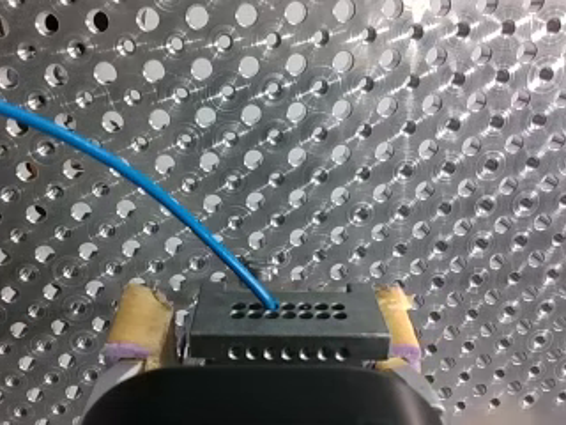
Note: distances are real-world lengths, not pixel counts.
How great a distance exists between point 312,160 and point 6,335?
0.173 meters

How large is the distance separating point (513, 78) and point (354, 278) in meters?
0.115

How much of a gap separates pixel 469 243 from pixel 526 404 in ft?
0.367

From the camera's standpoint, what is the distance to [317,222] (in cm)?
25.4

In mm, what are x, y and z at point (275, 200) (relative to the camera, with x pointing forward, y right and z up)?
(248, -4, 5)

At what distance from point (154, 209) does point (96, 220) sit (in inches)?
1.07

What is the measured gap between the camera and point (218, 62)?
0.224m

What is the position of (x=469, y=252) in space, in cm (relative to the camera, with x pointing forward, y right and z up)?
(26.9, 9.2, -2.0)

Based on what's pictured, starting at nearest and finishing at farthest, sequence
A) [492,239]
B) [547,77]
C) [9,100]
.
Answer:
[9,100]
[547,77]
[492,239]

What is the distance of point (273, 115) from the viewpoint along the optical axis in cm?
23.4

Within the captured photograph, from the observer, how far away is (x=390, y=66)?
0.763 ft

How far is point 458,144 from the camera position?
0.815 feet

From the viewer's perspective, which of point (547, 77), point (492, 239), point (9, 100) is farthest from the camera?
point (492, 239)

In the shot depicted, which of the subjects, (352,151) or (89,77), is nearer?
(89,77)

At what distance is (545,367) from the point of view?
0.982ft

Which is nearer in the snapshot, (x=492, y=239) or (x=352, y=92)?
(x=352, y=92)

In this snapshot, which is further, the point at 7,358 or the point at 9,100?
the point at 7,358

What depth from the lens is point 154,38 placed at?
0.218 metres

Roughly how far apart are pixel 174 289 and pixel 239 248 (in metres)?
0.039

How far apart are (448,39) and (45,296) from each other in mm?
217

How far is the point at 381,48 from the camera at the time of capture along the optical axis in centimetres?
23.0

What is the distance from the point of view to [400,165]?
24.9 centimetres

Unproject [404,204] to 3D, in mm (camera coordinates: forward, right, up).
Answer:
(256, 57, 4)
